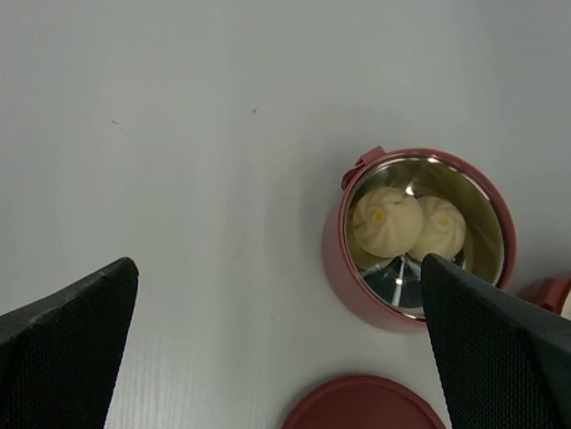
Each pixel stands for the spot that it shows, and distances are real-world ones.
A straight line from the spot at pixel (x=221, y=260) to the spot at pixel (x=529, y=67) would be 39 centimetres long.
The nearer to the camera, of the spot at pixel (x=529, y=67) and the spot at pixel (x=221, y=260), is the spot at pixel (x=221, y=260).
The range from the camera to the spot at pixel (x=190, y=342) is 39 centimetres.
Out of the spot at pixel (x=350, y=269) and the spot at pixel (x=122, y=49), closest to the camera is the spot at pixel (x=350, y=269).
Measured from the camera, the spot at pixel (x=65, y=358) is 10 centimetres away.
The estimated depth of the spot at pixel (x=66, y=233) from the camera is 41 centimetres.
The distance from the spot at pixel (x=350, y=269) to the spot at pixel (x=66, y=233) is 24 centimetres.
